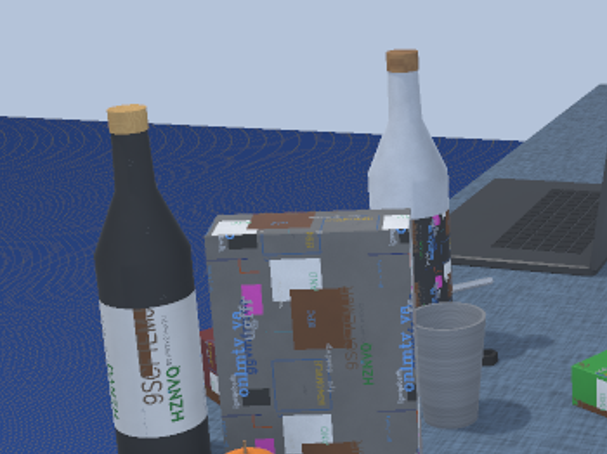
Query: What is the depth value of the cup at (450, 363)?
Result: 109.1 cm.
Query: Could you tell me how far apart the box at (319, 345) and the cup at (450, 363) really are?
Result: 15.6 cm.
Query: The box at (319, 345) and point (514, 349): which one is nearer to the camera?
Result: The box at (319, 345).
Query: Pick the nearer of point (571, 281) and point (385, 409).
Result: Point (385, 409).
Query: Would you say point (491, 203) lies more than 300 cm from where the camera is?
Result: No.
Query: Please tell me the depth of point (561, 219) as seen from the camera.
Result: 163.6 cm.
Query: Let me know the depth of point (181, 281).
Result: 103.5 cm.
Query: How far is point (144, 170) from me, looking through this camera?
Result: 102.1 cm.
